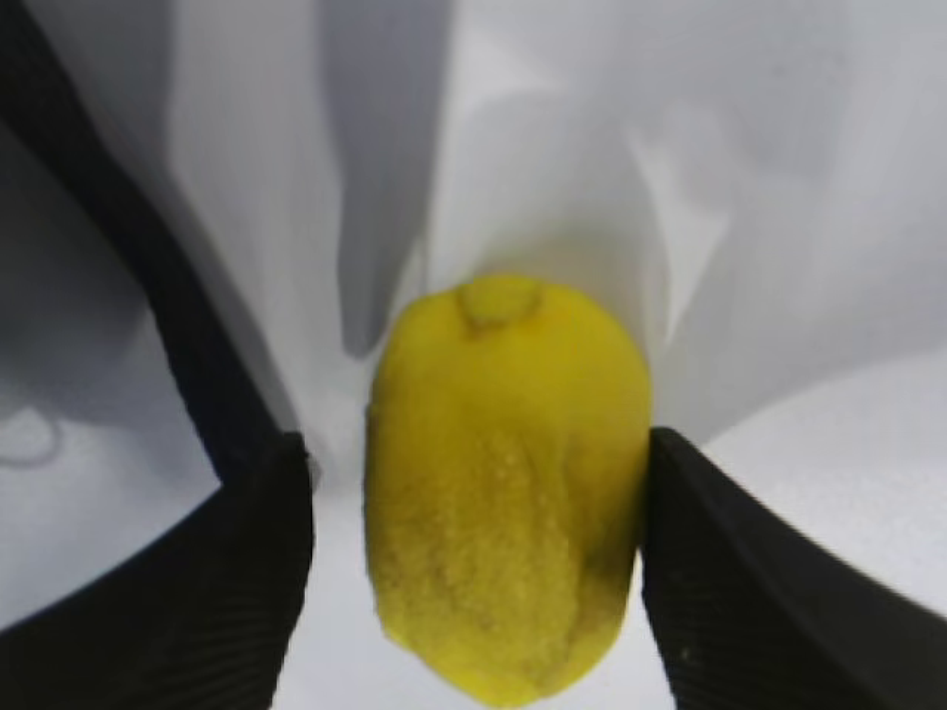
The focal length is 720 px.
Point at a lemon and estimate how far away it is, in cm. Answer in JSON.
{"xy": [511, 407], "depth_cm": 9.9}
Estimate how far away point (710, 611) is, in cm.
9.2
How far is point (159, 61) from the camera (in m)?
0.130
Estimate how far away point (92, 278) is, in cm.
15.5
